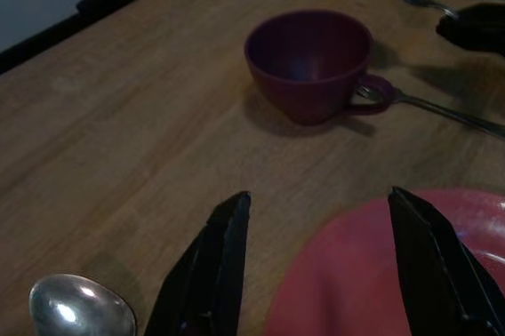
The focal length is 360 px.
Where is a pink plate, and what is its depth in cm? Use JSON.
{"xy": [336, 318], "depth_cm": 19.7}
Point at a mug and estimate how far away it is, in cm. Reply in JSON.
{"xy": [307, 56], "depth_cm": 31.5}
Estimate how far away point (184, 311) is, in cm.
6.5
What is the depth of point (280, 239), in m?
0.239
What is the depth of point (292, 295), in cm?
19.9
